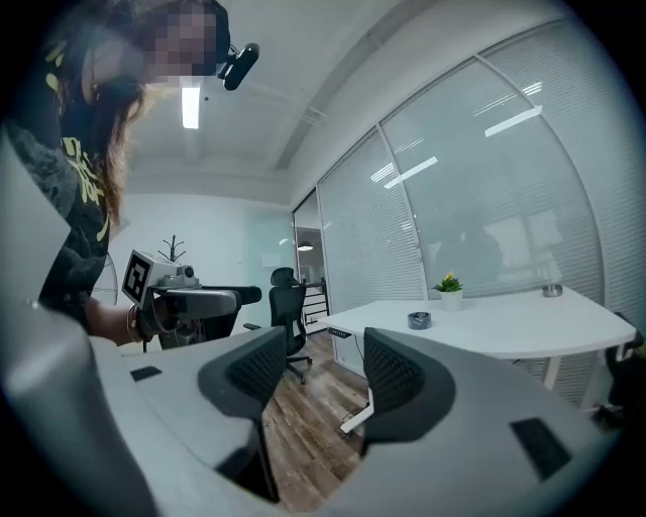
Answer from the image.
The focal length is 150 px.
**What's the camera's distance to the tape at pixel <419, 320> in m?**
0.46

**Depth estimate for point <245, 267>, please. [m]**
2.09

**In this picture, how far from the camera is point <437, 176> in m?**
0.78

